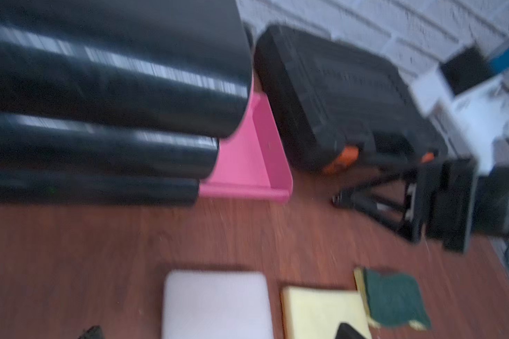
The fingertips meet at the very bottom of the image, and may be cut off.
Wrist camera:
Along the gripper's forward direction, how far do the fingertips have left to the white sponge at pixel column 216, row 317?
Options: 1.1 inches | 3.8 inches | 2.0 inches
3.8 inches
What's the sideways correction so the jaws line up with the white sponge at pixel column 216, row 317 (inches)?
0.2 inches left
